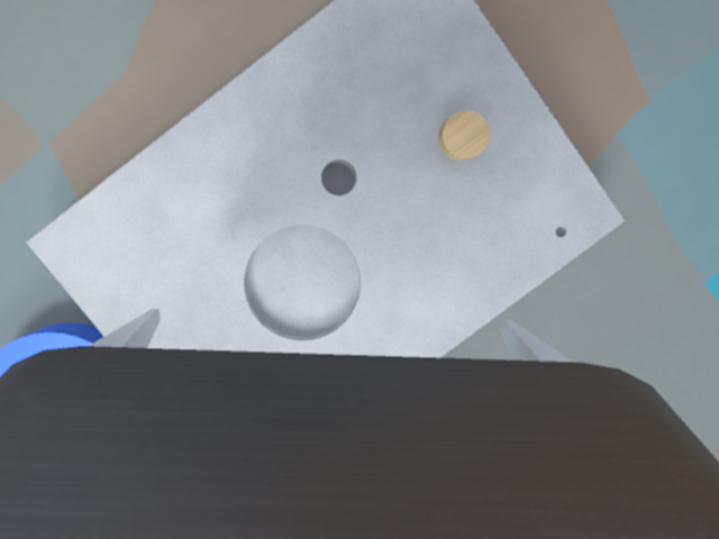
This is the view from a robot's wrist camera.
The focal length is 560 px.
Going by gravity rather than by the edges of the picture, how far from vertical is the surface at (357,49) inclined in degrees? 90
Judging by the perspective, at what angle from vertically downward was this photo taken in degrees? 9
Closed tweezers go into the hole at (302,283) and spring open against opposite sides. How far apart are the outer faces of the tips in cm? 4
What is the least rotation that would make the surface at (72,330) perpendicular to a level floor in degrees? 1
